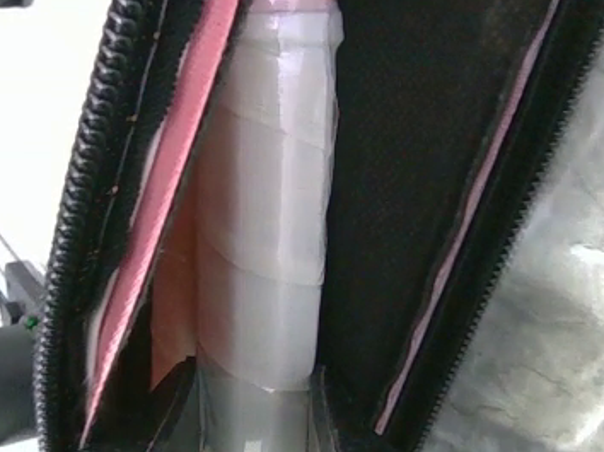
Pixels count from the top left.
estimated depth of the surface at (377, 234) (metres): 0.131
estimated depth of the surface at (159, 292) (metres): 0.139
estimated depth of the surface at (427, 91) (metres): 0.118
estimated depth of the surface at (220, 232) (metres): 0.122
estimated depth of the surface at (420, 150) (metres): 0.121
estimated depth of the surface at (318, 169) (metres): 0.117
